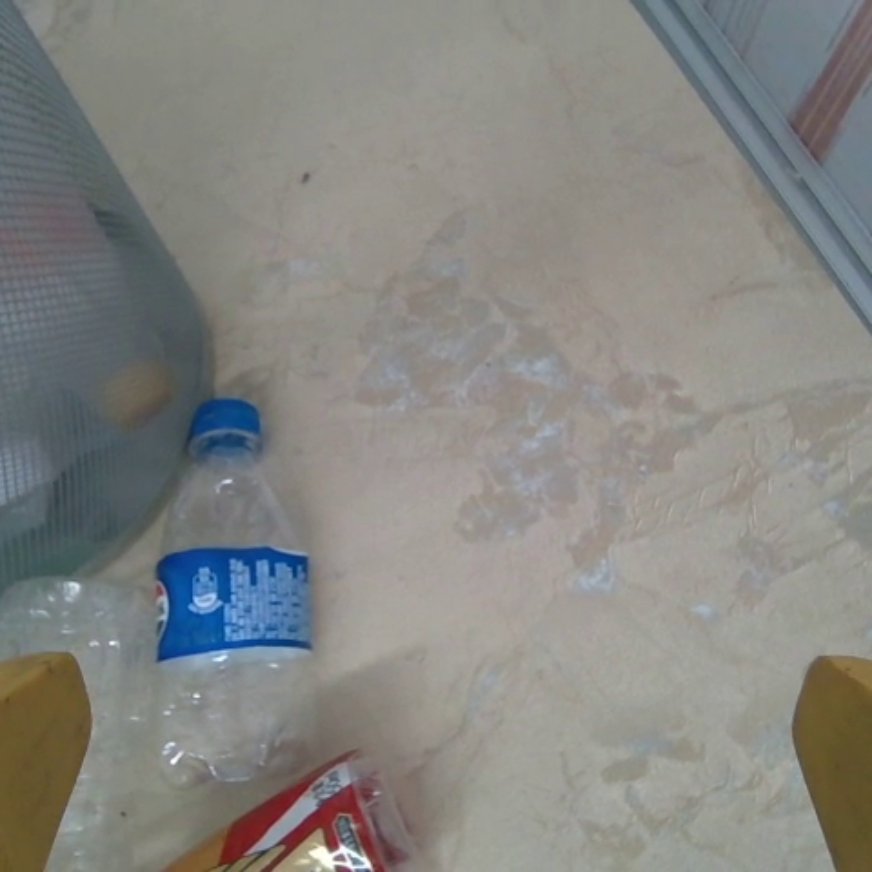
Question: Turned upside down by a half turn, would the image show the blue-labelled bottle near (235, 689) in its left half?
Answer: No

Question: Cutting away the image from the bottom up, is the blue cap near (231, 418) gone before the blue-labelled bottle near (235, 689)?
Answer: No

